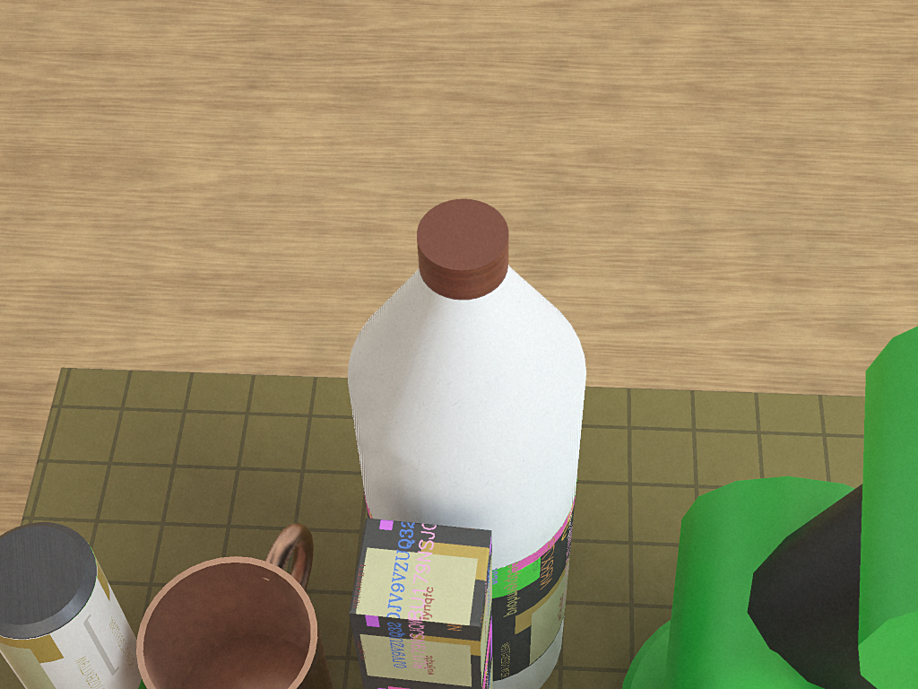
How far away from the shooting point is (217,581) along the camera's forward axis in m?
0.670

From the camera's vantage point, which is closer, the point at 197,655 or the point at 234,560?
the point at 234,560

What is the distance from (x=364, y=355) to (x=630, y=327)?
1.217 meters

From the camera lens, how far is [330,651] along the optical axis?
720 millimetres

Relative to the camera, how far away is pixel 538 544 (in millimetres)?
574

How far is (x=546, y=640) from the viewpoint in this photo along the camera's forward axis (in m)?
0.665

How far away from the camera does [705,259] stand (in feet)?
5.816

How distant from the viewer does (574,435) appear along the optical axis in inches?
21.12

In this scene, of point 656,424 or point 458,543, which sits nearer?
point 458,543

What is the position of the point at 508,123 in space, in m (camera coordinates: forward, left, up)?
(1.911, -0.066, 0.291)

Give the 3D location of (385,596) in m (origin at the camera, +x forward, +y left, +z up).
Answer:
(0.503, 0.025, -0.087)

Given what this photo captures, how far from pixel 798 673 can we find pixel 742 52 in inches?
61.24

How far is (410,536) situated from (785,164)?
1444 millimetres

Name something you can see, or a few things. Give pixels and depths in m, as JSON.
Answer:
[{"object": "mug", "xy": [237, 624], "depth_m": 0.710}]

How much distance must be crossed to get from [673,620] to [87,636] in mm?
245

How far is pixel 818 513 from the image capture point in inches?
22.54

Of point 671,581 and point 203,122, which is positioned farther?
point 203,122

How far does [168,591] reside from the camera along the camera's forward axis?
650 mm
